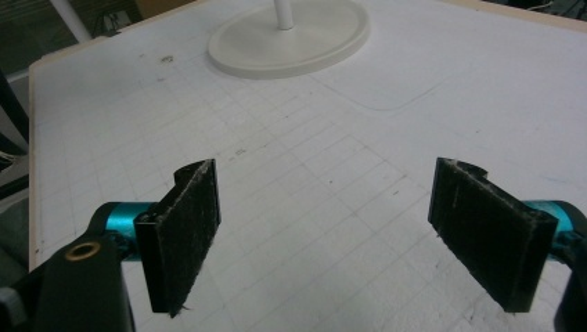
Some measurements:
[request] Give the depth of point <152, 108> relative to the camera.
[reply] Roughly 321 mm
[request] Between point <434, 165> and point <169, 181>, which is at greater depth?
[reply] Point <169, 181>
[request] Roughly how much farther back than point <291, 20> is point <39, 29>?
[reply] Roughly 2100 mm
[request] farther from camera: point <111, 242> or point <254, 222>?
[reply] Point <254, 222>
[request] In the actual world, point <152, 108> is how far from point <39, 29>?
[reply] Roughly 3097 mm
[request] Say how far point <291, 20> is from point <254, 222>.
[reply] Roughly 282 mm
